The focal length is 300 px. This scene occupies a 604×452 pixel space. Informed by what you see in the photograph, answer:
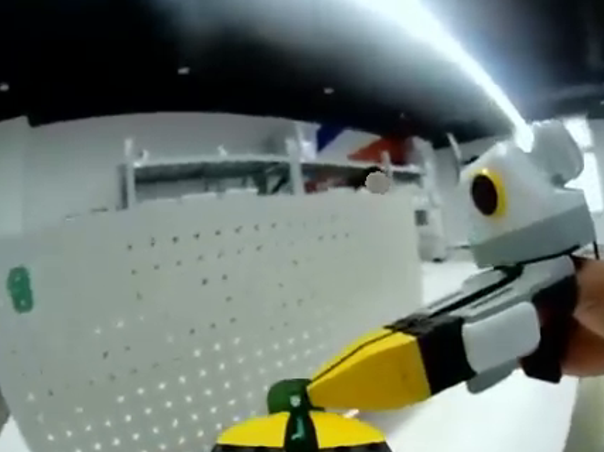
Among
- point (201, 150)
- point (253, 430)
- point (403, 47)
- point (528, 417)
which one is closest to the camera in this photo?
point (253, 430)

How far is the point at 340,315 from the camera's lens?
441 mm

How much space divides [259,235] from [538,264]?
0.309 metres

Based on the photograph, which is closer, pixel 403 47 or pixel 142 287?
pixel 142 287

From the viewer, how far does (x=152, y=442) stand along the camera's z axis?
0.804 feet

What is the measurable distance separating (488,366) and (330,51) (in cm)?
284.9

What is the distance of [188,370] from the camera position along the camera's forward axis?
29.2cm

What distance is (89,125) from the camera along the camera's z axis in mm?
2250

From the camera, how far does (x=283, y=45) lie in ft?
7.284

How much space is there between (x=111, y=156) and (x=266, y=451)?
300.2 cm

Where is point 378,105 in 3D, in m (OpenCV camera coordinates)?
(0.980, -1.592, 3.604)

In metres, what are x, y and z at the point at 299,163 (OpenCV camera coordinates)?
(-0.025, -0.597, 2.803)

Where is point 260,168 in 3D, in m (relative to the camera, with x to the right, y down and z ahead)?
(-0.401, -0.574, 2.936)

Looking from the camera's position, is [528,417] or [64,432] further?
[528,417]

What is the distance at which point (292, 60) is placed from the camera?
244.7 centimetres

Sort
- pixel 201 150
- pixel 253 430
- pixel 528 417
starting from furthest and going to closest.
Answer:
pixel 201 150 > pixel 528 417 > pixel 253 430

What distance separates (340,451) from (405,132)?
16.849 ft

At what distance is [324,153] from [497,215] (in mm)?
3910

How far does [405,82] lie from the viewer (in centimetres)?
306.7

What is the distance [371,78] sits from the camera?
294.6 centimetres

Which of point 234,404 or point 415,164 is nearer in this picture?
point 234,404

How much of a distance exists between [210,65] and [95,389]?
8.604 feet

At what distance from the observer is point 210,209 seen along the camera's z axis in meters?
0.335
